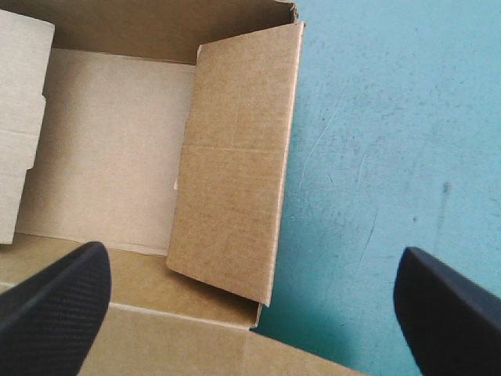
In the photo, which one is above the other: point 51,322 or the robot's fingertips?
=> the robot's fingertips
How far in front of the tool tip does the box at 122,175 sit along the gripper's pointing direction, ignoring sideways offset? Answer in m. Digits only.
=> 0.228
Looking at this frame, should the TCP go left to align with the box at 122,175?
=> yes
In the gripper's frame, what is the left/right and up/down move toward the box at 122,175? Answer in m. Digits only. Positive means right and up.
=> [-0.119, -0.058]
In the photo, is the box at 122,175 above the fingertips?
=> yes
